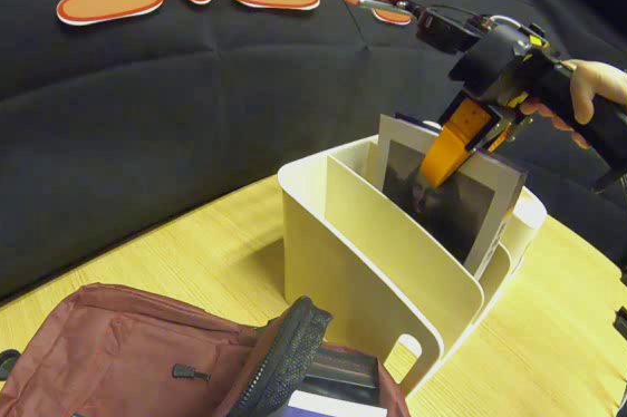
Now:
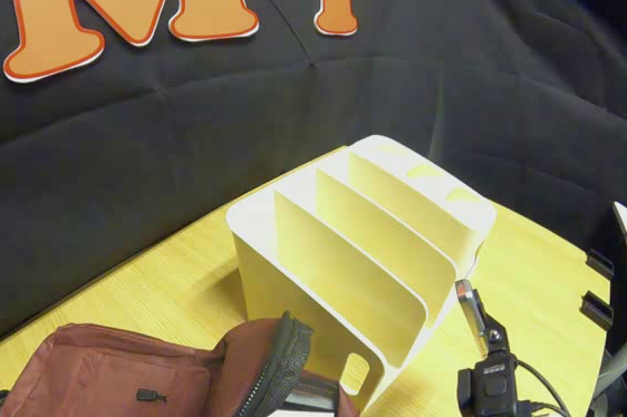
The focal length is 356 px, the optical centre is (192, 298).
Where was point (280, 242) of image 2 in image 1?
[330, 209]
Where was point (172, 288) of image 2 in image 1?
[204, 256]
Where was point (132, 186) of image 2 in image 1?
[174, 146]
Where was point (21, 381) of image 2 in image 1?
[34, 345]
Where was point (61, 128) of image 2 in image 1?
[108, 76]
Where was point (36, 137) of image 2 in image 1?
[80, 82]
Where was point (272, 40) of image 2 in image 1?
[330, 19]
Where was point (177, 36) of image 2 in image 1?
out of view
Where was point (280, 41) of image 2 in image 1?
[337, 21]
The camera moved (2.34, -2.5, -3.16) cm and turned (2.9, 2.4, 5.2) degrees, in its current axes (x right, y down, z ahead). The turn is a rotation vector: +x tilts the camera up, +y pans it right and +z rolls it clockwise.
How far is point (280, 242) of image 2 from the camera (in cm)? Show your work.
Same point in image 1: (330, 209)
Lens distortion: too large to triangulate
Estimated depth ≈ 44.8 cm
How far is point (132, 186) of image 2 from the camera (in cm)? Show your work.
Same point in image 1: (174, 146)
Lens distortion: too large to triangulate
Estimated depth ≈ 48.8 cm
